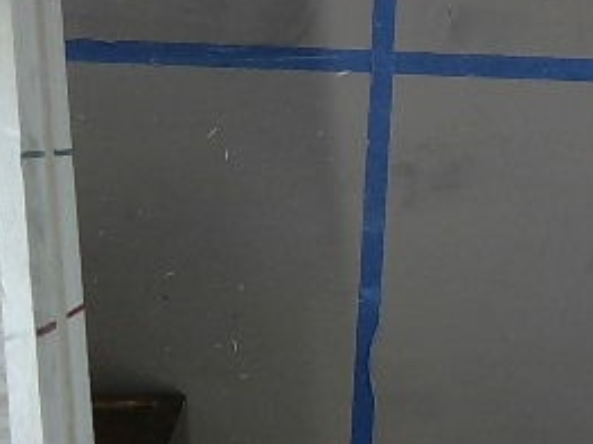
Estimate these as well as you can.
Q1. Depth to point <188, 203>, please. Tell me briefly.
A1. From the viewpoint of this photo, point <188, 203> is 46.6 cm away.

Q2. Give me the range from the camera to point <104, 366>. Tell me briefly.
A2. Point <104, 366> appears at a camera distance of 48.1 cm.

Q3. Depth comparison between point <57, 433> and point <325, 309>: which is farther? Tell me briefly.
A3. Depth comparison of point <57, 433> and point <325, 309>: the farther is point <325, 309>.

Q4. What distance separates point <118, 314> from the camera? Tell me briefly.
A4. The camera is separated from point <118, 314> by 47.6 cm.

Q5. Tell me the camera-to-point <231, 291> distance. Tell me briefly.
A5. The depth of point <231, 291> is 47.3 cm.

